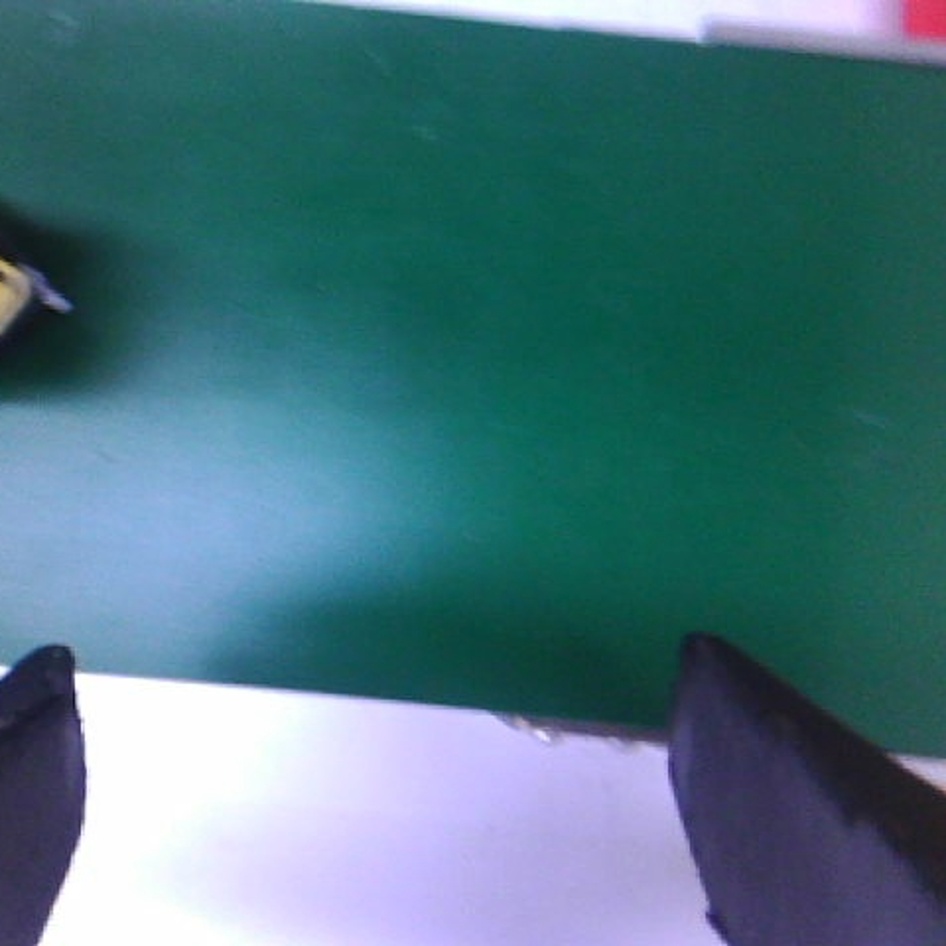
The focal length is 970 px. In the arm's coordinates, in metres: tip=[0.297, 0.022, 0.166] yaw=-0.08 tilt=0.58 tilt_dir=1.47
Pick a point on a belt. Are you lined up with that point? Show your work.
Belt: at (442, 355)
Spot straight below the gripper: (389, 697)
Offset right in the image ≈ 0.012 m
Offset up in the image ≈ 0.071 m
Image right, in the arm's axes = (cos(yaw), sin(yaw)) = (cos(-0.08), sin(-0.08)) = (0.997, -0.080)
Image up, in the arm's axes = (-sin(yaw), cos(yaw)) = (0.080, 0.997)
Move = offset right × image right + offset up × image up = 0.012 × (0.997, -0.080) + 0.071 × (0.080, 0.997) = (0.018, 0.070) m
Goal = tip + move = (0.297, 0.022) + (0.018, 0.070) = (0.315, 0.092) m
Distance to move = √(0.018² + 0.070²) = 0.072 m
Lined up (within 0.02 m)? 0.072 ≥ 0.02, so no
